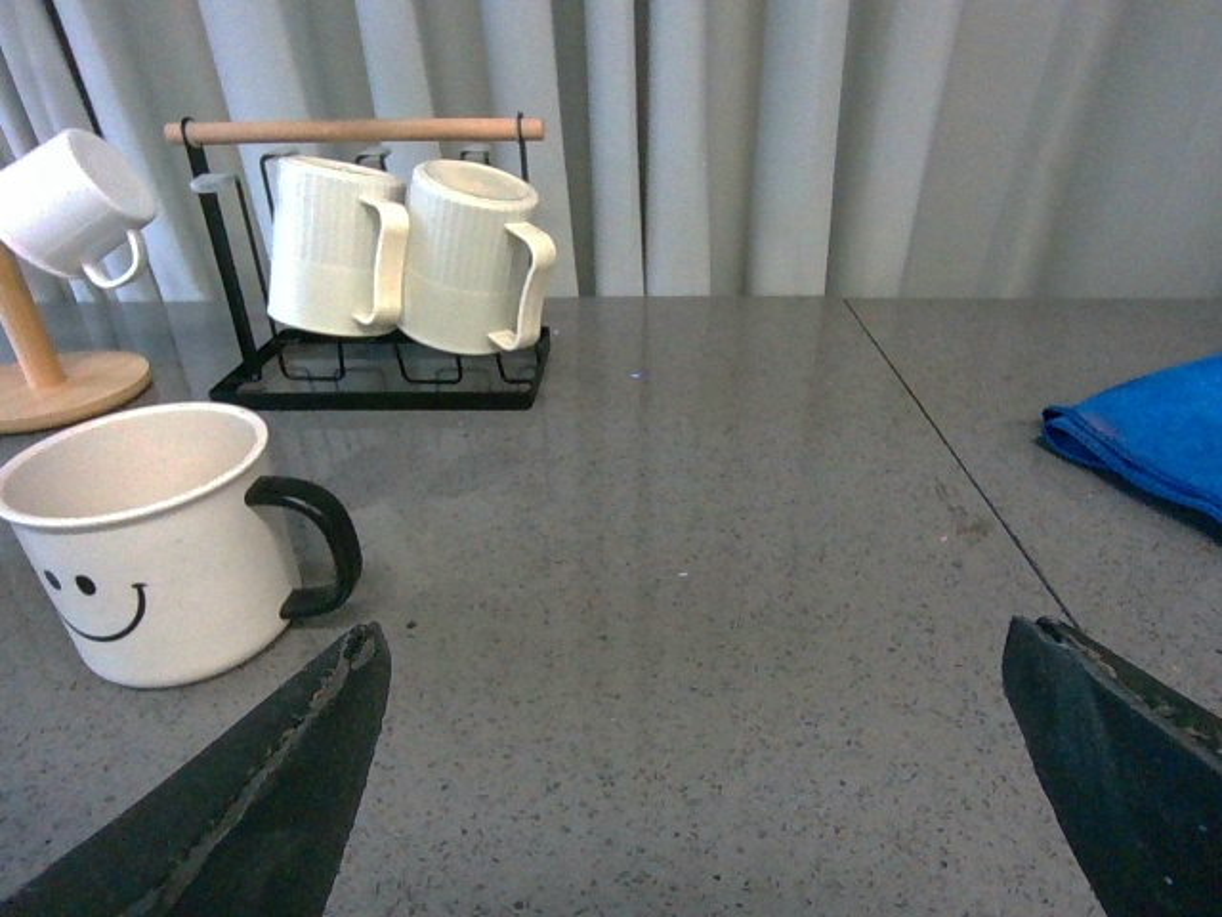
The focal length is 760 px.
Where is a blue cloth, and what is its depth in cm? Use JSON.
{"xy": [1152, 428], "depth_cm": 43.9}
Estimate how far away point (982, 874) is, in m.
0.236
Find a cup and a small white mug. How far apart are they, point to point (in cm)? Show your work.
Cup: pixel (142, 511), depth ≈ 26.1 cm
Small white mug: pixel (340, 218), depth ≈ 45.7 cm
Difference in the image plane ≈ 16.5 cm
Depth difference = 45.7 - 26.1 = 19.6 cm
Distance = sqrt(difference in the image plane^2 + depth difference^2) = sqrt(16.5^2 + 19.6^2) = 25.6 cm
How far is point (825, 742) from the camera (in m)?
0.280
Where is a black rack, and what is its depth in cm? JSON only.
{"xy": [302, 371], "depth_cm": 59.2}
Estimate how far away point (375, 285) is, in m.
0.460
